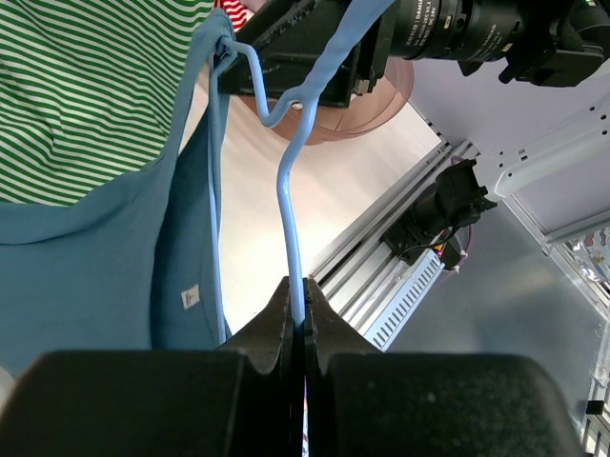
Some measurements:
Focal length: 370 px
Q1. what is distance of the point at (341, 248) to the camera
[centimeters]
A1. 57.4 cm

Q2. Work out how far the point at (426, 168) is from the camera's viewpoint. [centimeters]
A2. 74.7 cm

Q3. the depth at the point at (440, 157) in centimeters?
A3. 78.3 cm

Q4. Could you estimate how far the point at (362, 168) is from the camera in centimeters?
A4. 66.2 cm

Q5. From where this photo was taken, how far away is the point at (489, 217) in centimeters?
A5. 77.3 cm

Q6. How far does the camera sit from the point at (30, 347) in centimeters?
A6. 34.5 cm

Q7. how far between the point at (426, 168) and the point at (440, 157)
[centimeters]
A7. 6.2 cm

